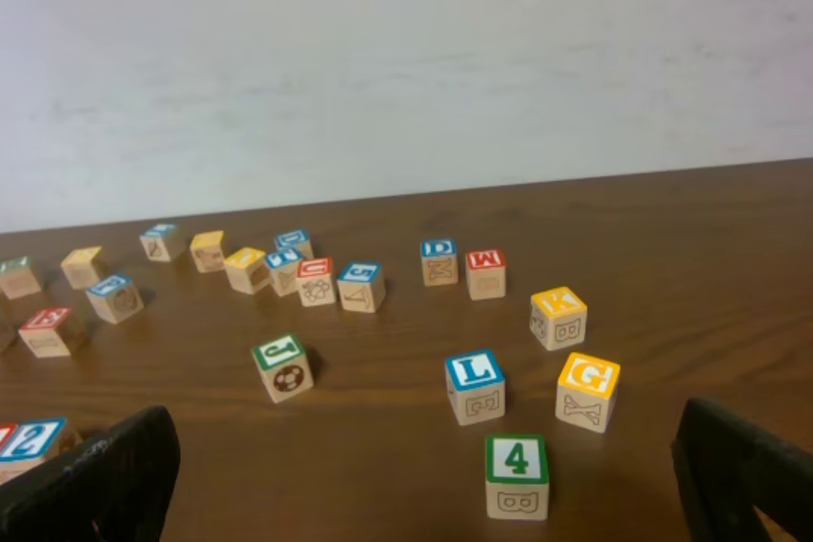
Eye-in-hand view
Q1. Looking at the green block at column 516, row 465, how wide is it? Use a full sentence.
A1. From the image, the width of the green block at column 516, row 465 is estimated at 1.2 inches.

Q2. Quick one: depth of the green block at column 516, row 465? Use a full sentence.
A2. The distance between the lens and the green block at column 516, row 465 is 9.6 inches.

